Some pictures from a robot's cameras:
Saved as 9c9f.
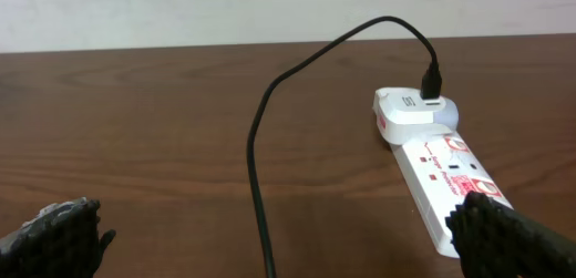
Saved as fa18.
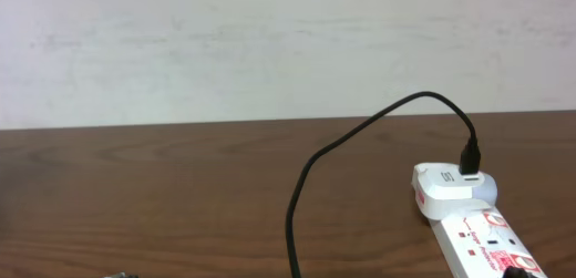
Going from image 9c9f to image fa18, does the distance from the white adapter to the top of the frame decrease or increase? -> increase
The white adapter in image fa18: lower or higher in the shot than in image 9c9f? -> lower
